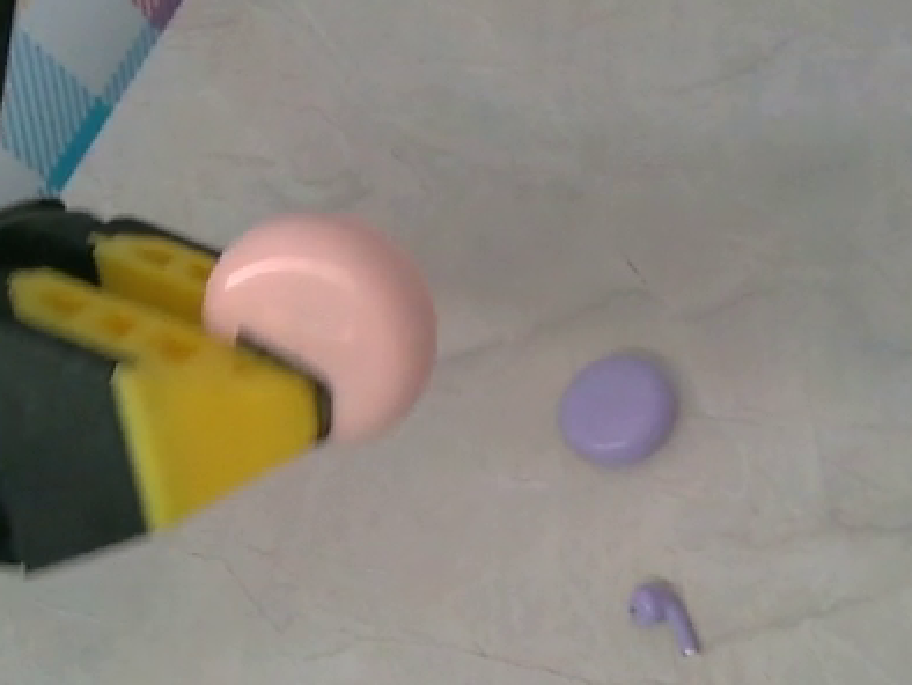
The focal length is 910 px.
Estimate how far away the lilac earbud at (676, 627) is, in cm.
33.9
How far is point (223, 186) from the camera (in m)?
0.62
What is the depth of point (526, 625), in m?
0.39
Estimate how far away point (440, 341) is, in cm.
47.3
